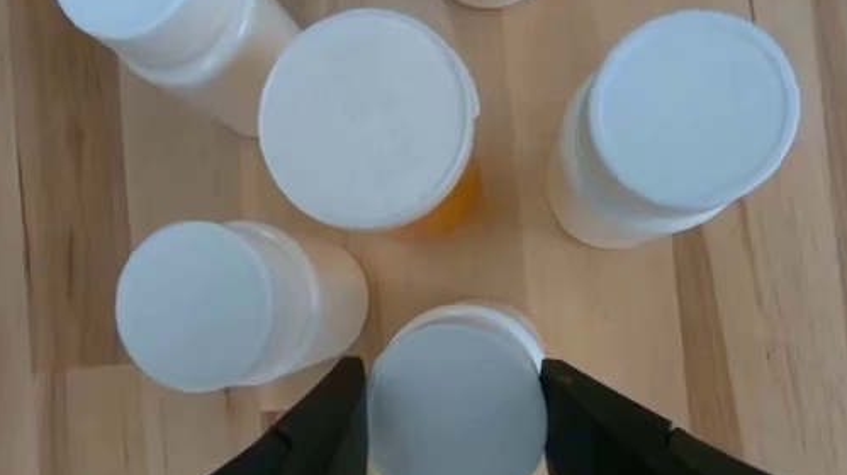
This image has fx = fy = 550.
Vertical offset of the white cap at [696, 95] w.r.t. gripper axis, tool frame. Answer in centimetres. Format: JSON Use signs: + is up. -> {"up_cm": 5.3}
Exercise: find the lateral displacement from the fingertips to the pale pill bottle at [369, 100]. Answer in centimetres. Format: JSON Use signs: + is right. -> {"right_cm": -1.9}
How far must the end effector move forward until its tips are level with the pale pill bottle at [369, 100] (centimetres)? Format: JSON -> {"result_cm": 1.7}
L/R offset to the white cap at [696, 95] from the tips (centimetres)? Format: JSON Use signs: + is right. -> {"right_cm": 3.8}
